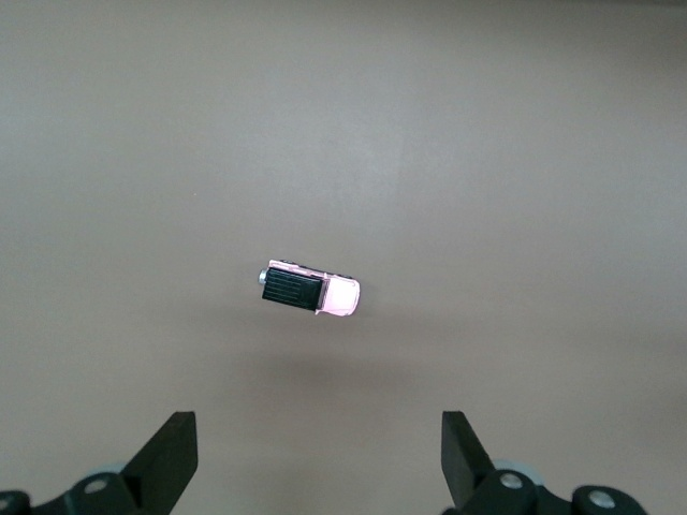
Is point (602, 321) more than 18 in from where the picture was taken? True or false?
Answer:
True
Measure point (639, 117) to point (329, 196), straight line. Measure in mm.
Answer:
424 mm
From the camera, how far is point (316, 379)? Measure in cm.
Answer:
58.5 cm
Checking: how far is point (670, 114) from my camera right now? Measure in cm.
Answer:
54.6 cm
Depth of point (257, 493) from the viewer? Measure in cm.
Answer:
60.3 cm
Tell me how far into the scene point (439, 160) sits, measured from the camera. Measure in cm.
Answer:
55.2 cm
